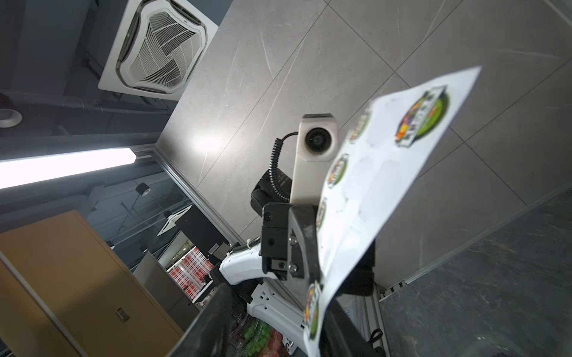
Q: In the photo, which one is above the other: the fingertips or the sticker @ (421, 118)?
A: The sticker @ (421, 118)
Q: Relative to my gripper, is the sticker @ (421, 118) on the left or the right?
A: Right
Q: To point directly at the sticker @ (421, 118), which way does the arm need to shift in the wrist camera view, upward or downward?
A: Up
